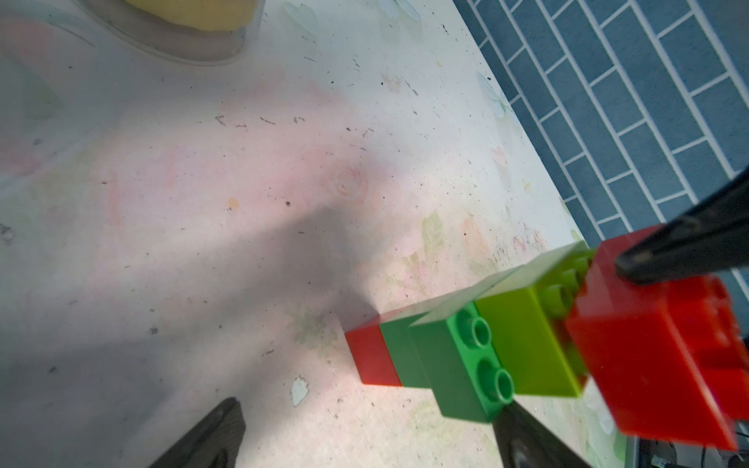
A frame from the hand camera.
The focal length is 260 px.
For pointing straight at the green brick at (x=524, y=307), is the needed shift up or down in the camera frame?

Head up to aim at the green brick at (x=524, y=307).

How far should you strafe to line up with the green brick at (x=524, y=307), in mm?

48 millimetres right, approximately.

